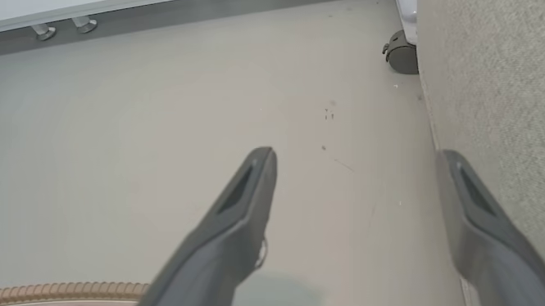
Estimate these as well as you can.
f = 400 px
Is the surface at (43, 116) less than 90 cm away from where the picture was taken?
Yes
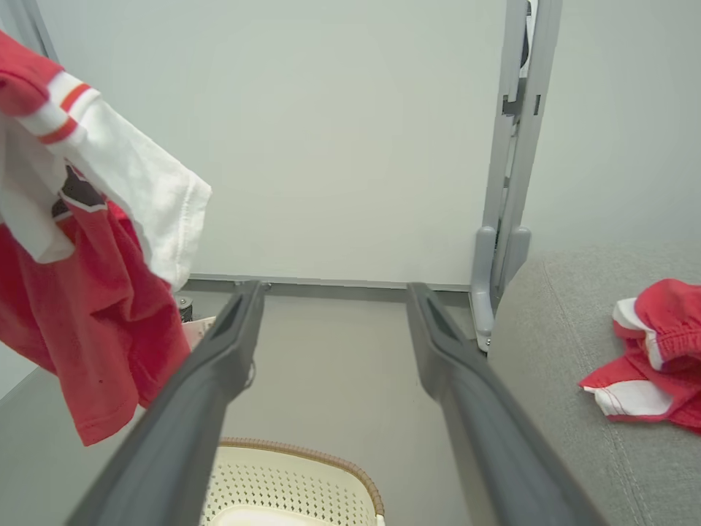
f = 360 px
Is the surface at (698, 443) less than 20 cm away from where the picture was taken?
No
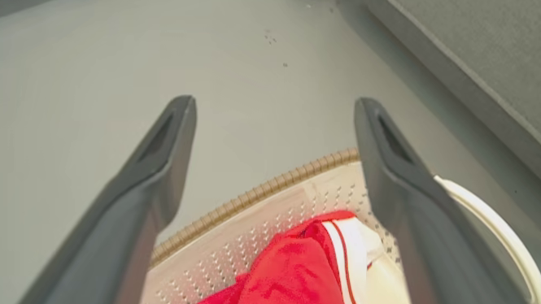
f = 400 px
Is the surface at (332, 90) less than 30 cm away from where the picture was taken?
No
